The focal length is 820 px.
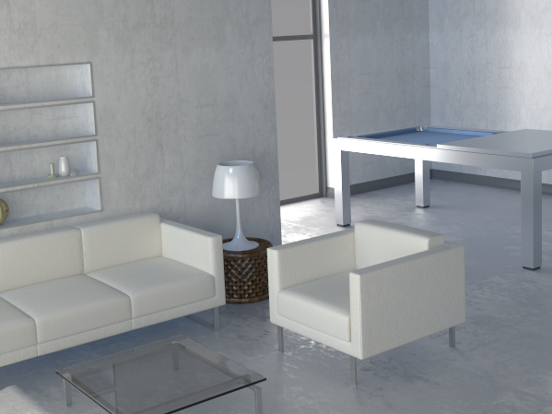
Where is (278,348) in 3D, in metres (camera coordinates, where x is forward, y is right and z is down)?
(4.73, 0.01, 0.81)

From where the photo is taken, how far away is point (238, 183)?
5453mm

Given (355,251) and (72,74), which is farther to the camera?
(72,74)

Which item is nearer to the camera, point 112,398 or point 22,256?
point 112,398

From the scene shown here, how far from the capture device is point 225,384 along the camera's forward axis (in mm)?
3847

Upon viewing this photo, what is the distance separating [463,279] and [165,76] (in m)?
2.39

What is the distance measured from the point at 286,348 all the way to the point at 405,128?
3.72 m

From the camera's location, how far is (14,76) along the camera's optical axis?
5.09 m

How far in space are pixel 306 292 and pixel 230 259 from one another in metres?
1.11

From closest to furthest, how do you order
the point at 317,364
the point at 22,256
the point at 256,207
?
the point at 317,364 → the point at 22,256 → the point at 256,207

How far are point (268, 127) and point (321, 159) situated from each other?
2.84m

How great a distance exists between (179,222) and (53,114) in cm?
116

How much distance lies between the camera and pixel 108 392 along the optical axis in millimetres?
3806

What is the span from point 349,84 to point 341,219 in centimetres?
190

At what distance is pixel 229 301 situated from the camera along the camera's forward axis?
5568 mm

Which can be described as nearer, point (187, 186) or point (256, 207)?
point (187, 186)

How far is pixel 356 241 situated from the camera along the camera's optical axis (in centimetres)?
493

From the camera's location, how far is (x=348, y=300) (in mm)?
4367

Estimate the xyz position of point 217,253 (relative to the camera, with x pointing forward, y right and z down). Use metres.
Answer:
(4.99, -0.36, 0.28)

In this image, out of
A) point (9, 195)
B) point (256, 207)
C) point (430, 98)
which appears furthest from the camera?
point (430, 98)

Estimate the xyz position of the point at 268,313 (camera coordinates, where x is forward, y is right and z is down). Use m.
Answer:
(5.35, -0.05, 0.69)

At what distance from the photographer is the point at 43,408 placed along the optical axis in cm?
409

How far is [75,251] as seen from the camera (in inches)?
198
